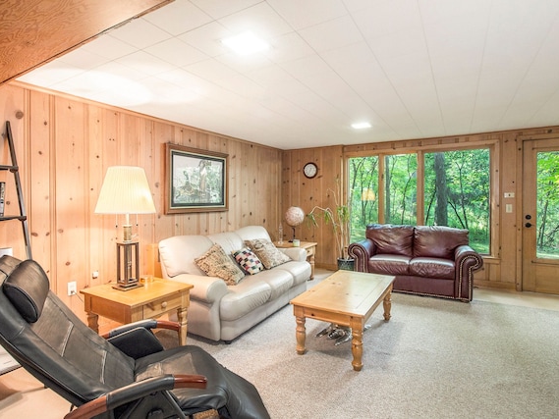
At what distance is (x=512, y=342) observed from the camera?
2834mm

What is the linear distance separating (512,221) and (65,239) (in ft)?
18.2

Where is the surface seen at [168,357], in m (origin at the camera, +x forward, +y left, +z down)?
(1.84, 0.65, 0.87)

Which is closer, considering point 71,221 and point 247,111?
point 71,221

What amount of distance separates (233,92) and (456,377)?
2.90 metres

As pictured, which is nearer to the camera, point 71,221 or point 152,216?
point 71,221

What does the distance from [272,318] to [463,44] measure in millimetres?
2937

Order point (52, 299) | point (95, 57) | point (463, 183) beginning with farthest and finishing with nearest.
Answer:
1. point (463, 183)
2. point (95, 57)
3. point (52, 299)

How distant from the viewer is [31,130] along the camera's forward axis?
257cm

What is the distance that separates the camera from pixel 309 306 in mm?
2592

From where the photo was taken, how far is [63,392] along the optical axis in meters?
1.28

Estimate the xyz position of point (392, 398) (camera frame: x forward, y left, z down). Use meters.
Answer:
(2.05, -0.74, 1.24)

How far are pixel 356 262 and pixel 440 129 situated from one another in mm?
2224

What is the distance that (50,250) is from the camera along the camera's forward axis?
2.69 meters

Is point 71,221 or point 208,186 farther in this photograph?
point 208,186

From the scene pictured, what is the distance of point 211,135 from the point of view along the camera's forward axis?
14.4 ft

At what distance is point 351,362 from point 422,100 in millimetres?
2531

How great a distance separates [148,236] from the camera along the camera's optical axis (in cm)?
351

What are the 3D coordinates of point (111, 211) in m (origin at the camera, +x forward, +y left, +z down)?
(2.45, 1.31, 0.01)

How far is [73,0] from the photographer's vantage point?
121 centimetres

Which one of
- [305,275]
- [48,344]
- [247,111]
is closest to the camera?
[48,344]

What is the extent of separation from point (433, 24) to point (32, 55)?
220 centimetres

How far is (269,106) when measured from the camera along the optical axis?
10.7 ft
